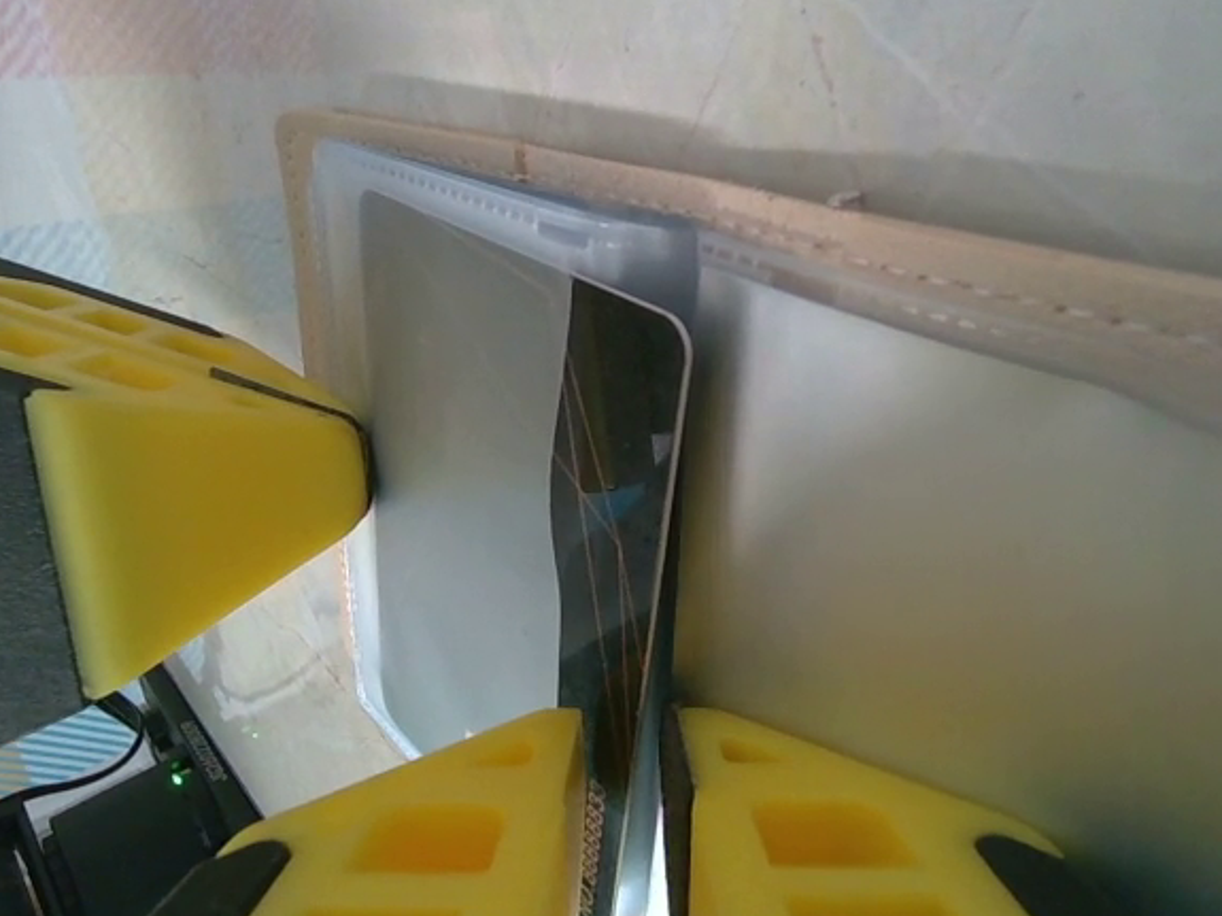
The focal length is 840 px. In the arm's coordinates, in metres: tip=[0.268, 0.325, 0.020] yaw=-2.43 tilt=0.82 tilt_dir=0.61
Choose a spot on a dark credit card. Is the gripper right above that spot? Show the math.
Dark credit card: pixel (623, 479)
Going straight down, the gripper lands at: (626, 751)
Error right in the image ≈ -0.001 m
Error up in the image ≈ 0.033 m
Image right, in the arm's axes = (cos(yaw), sin(yaw)) = (cos(-2.43), sin(-2.43)) = (-0.757, -0.653)
Image up, in the arm's axes = (-sin(yaw), cos(yaw)) = (0.653, -0.757)
Move = error right * image right + error up * image up = -0.001 * (-0.757, -0.653) + 0.033 * (0.653, -0.757) = (0.022, -0.024) m
Goal = tip + move = (0.268, 0.325) + (0.022, -0.024) = (0.290, 0.301) m
Distance to move = sqrt(0.022^2 + (-0.024)^2) = 0.033 m
Lined up (within 0.02 m)? 0.033 >= 0.02, so no
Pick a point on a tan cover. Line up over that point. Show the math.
Tan cover: pixel (1004, 307)
Going straight down, the gripper lands at: (626, 751)
Error right in the image ≈ 0.029 m
Error up in the image ≈ 0.054 m
Image right, in the arm's axes = (cos(yaw), sin(yaw)) = (cos(-2.43), sin(-2.43)) = (-0.757, -0.653)
Image up, in the arm's axes = (-sin(yaw), cos(yaw)) = (0.653, -0.757)
Move = error right * image right + error up * image up = 0.029 * (-0.757, -0.653) + 0.054 * (0.653, -0.757) = (0.013, -0.060) m
Goal = tip + move = (0.268, 0.325) + (0.013, -0.060) = (0.281, 0.265) m
Distance to move = sqrt(0.013^2 + (-0.060)^2) = 0.061 m
Already lined up (within 0.02 m)? 0.061 >= 0.02, so no
